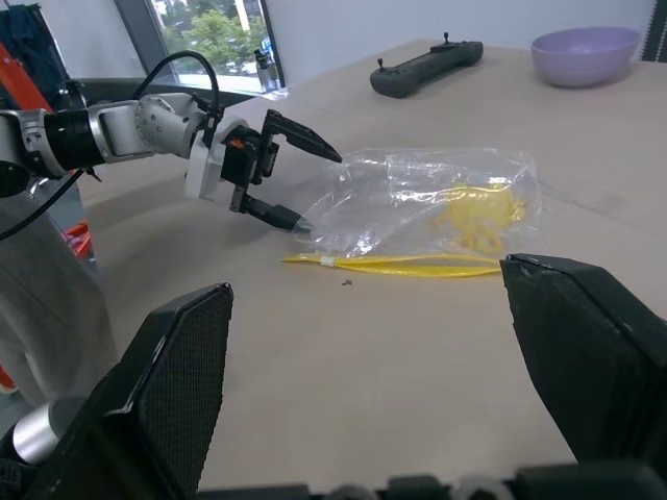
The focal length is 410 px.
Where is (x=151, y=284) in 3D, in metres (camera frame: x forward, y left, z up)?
(0.362, 0.156, -0.030)

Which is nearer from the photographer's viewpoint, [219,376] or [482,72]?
[219,376]

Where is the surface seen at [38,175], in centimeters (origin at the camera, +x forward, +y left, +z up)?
(37.9, 27.0, 7.0)

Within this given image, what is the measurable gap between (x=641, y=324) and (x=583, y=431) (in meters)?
0.02

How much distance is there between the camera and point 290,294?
12.67 inches

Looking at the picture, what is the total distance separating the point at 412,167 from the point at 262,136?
14.4cm

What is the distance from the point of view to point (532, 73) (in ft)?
2.09

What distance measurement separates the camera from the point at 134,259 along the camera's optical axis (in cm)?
39.5

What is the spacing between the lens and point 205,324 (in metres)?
0.08

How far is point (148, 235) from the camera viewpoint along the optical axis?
426 mm

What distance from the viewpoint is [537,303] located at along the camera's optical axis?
82mm

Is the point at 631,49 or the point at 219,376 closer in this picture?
the point at 219,376

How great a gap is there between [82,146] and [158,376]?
0.39 m

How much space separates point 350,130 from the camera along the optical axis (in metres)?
0.55

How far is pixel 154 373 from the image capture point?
2.48 inches

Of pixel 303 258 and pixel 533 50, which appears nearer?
pixel 303 258

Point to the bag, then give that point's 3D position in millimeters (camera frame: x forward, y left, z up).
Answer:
(439, 203), at (365, -98, 42)

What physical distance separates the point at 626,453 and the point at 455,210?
0.31 meters
